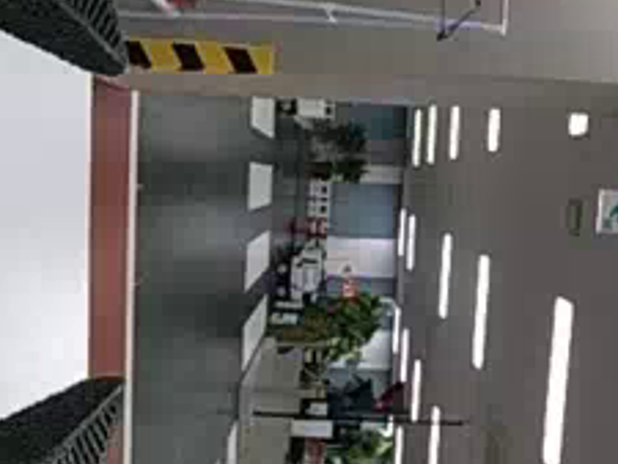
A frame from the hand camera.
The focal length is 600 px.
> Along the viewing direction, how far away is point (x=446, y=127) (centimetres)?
Point (x=446, y=127) has a depth from the camera of 947.8 centimetres.
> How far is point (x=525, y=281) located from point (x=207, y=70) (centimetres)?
The actual distance between point (x=525, y=281) and point (x=207, y=70) is close to 383.0 centimetres.
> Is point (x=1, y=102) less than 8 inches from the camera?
no
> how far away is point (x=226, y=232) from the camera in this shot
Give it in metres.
Point (x=226, y=232) sits 5.771 metres from the camera.
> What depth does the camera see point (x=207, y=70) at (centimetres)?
From the viewpoint of this photo, point (x=207, y=70) is 218.7 centimetres away.
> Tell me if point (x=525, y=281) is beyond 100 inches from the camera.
yes
